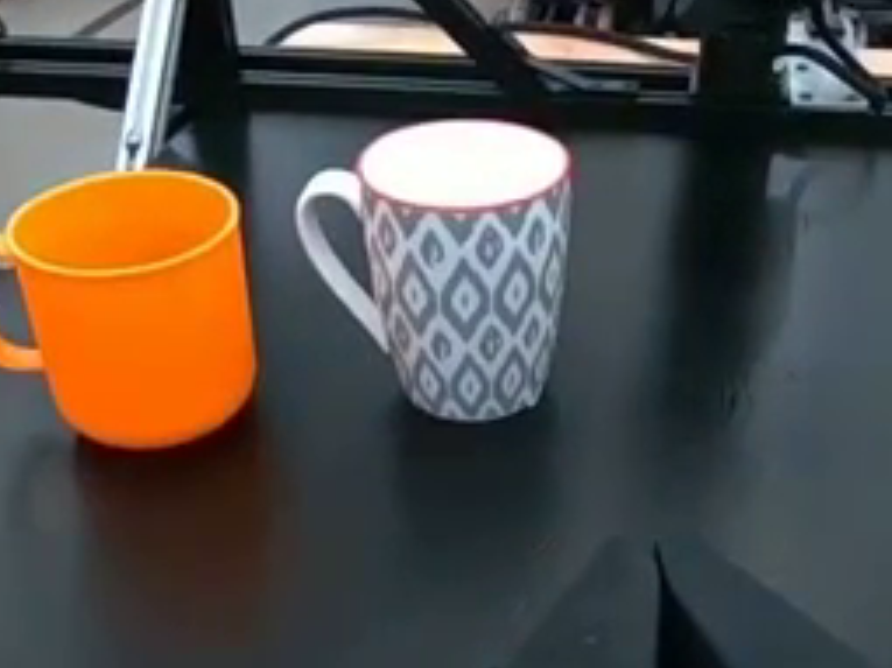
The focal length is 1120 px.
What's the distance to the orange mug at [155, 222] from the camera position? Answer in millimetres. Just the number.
455

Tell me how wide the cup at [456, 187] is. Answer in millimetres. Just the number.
106

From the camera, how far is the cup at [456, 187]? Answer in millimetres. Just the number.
418

